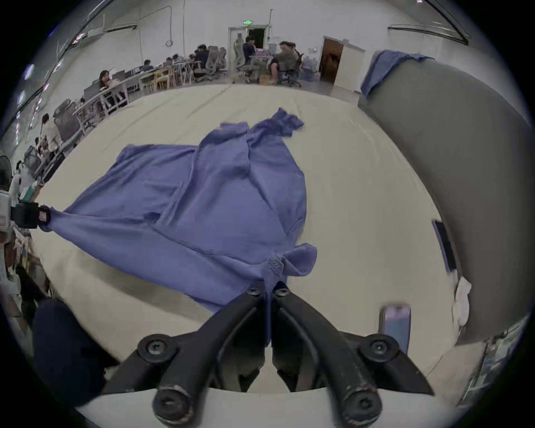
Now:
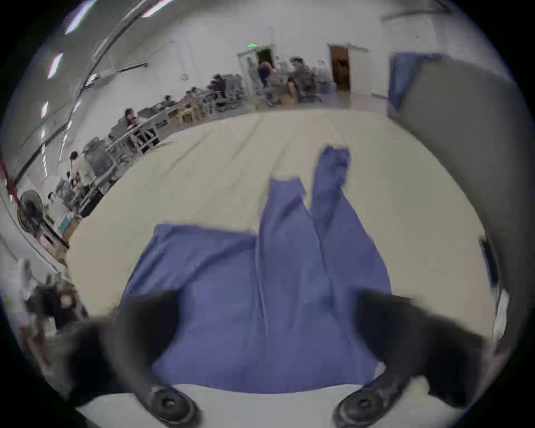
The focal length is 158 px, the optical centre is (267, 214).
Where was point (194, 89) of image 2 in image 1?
[176, 56]
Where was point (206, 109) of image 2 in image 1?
[183, 78]
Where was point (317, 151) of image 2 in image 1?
[269, 116]
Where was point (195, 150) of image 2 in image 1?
[157, 110]
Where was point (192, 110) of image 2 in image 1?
[169, 78]
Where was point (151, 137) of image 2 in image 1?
[120, 100]
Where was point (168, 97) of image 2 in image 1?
[147, 62]
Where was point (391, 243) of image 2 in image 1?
[321, 195]
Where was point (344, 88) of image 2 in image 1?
[329, 80]
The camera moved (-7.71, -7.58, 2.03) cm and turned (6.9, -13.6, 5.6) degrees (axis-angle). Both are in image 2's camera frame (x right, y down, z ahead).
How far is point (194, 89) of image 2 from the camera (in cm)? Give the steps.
Match in image 1: (176, 56)
Lens distortion: too large to triangulate
Depth by eye ≈ 447.9 cm
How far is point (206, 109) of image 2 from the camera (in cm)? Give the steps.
Match in image 1: (183, 78)
Lens distortion: too large to triangulate
Depth by eye ≈ 412.0 cm
